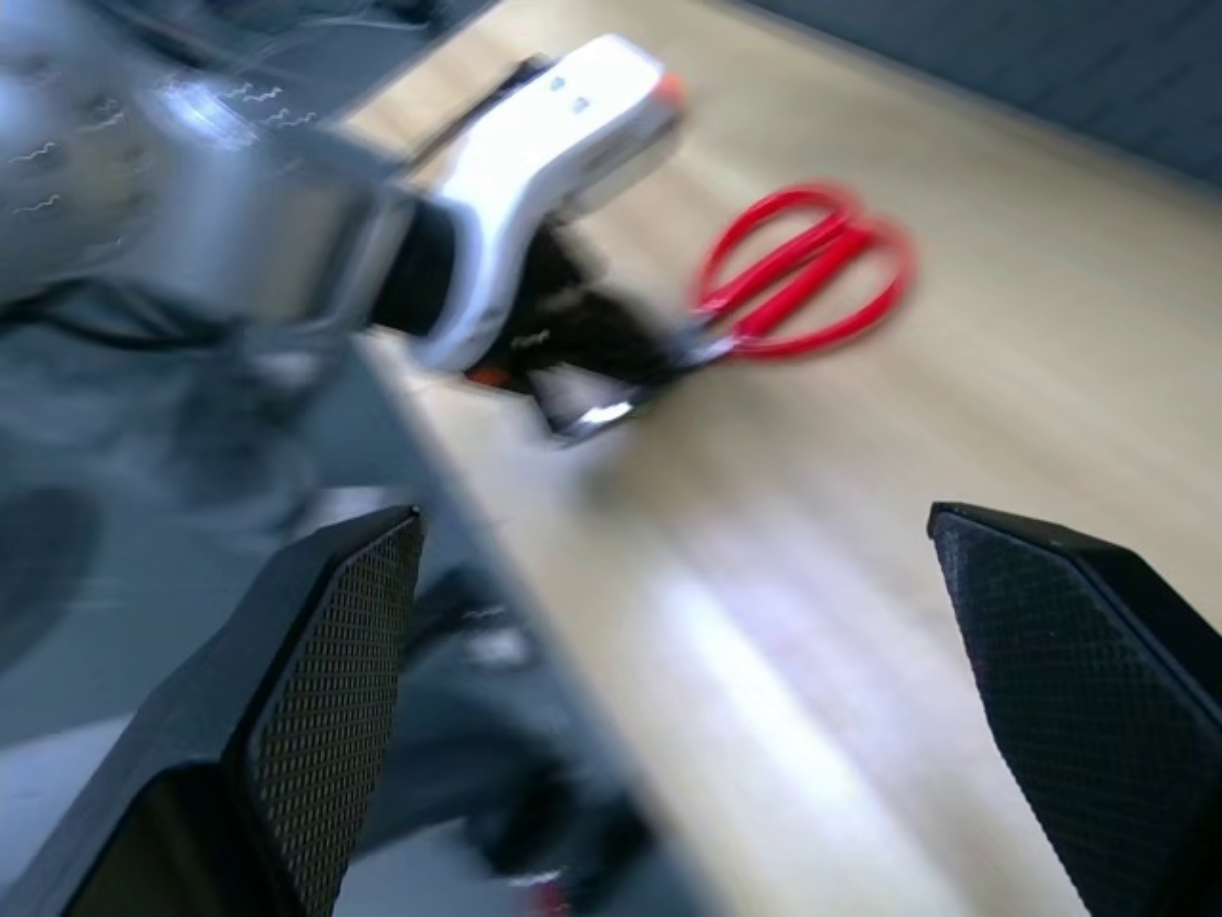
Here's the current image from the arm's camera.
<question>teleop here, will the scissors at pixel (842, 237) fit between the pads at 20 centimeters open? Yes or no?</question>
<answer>Yes</answer>
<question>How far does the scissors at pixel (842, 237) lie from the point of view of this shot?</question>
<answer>I'd estimate 33.7 centimeters.</answer>
